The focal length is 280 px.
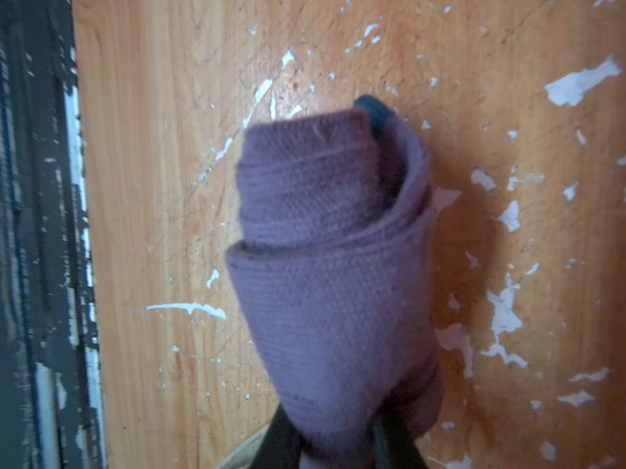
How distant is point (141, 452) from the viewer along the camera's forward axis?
0.582 ft

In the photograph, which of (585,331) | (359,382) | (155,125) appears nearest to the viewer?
(359,382)

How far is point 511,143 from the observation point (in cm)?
9.1

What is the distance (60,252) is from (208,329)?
115mm

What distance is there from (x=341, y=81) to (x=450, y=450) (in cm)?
14.5

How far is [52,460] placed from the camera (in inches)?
8.56

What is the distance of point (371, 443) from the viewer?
6.8 cm

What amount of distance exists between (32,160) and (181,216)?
0.12 m

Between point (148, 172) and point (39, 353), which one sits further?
point (39, 353)

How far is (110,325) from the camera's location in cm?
17.4

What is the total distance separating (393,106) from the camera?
0.338ft

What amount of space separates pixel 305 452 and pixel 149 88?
159 mm

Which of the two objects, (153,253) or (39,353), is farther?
(39,353)

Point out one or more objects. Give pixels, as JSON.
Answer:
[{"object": "purple sock", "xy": [325, 281]}]

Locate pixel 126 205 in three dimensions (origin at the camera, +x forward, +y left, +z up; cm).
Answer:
(15.9, 9.8, 1.5)

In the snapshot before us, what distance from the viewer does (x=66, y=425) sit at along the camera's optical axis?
0.21 metres

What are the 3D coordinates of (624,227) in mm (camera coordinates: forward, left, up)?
(82, -101, 2)

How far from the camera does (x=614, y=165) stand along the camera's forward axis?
0.266ft
